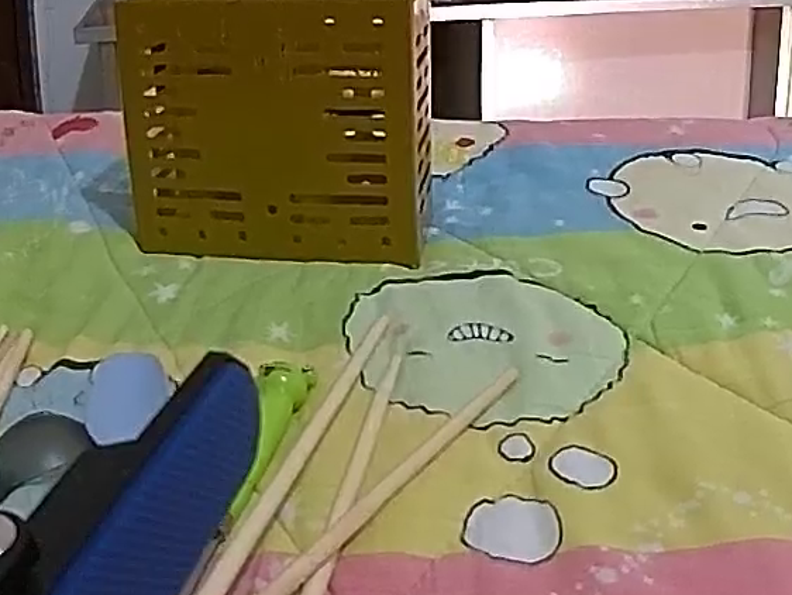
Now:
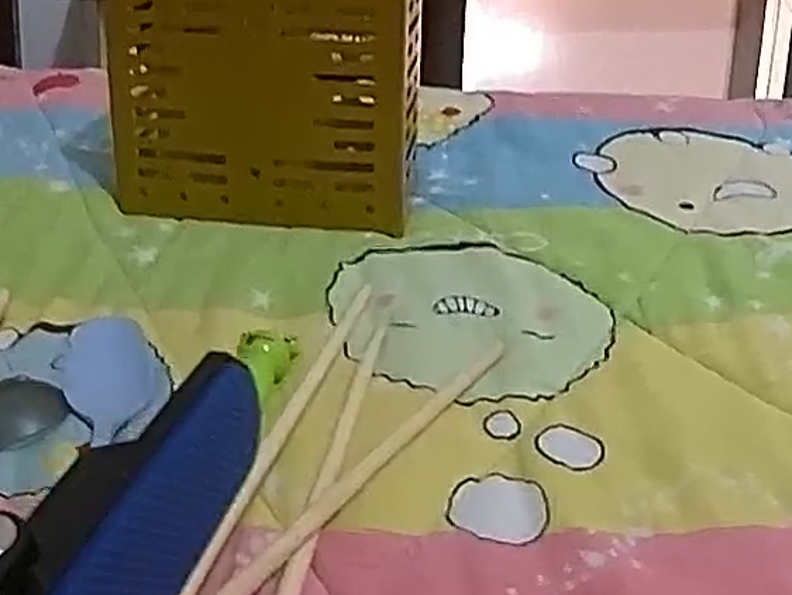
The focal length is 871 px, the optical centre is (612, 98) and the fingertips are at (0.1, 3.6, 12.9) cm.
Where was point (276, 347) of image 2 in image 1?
[294, 378]
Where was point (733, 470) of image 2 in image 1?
[745, 485]
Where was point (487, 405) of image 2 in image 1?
[501, 428]
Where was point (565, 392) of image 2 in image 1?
[579, 414]
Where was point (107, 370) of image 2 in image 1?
[128, 403]
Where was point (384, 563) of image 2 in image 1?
[400, 585]
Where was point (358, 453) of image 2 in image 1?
[375, 477]
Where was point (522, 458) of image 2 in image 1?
[535, 480]
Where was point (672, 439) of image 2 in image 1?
[684, 456]
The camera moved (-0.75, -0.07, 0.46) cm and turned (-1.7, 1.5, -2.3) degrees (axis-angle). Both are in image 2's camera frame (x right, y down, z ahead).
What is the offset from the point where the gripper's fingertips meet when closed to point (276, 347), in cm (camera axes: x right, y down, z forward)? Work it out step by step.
Same point in image 1: (294, 378)
Lens distortion: too large to triangulate
Depth by eye: about 27.9 cm
Right of the camera: about -11.7 cm
Down from the camera: about 8.7 cm
From the fingertips = (right, down, depth) - fingertips = (-11.7, 8.7, 27.9) - (0.1, 3.6, 12.9) = (-11.8, 5.1, 15.0) cm
Would closing now pinch that exact spot? no
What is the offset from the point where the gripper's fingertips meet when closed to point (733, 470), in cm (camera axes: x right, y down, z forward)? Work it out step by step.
Same point in image 1: (745, 485)
Lens distortion: noticeable, but triangulation still works here
Corrected for the turn = (745, 485) rotated by (1.7, -1.5, 2.3) degrees = (705, 458)
Shift in x = 705 - 733 = -28 px
Pixels from centre = 705 - 612 = 93 px
Depth = (focal length * move right - pixels from centre * move ahead) / shift = (871 * (-0.75) - 93 * 0.46) / (-28) = (-653.25 - 42.78) / (-28) = -696.03 / (-28) = 24.9 cm
Right of the camera: about 3.7 cm
Down from the camera: about 11.4 cm
From the fingertips = (right, down, depth) - fingertips = (3.7, 11.4, 24.9) - (0.1, 3.6, 12.9) = (3.6, 7.8, 12.0) cm
Would closing now pinch that exact spot? no
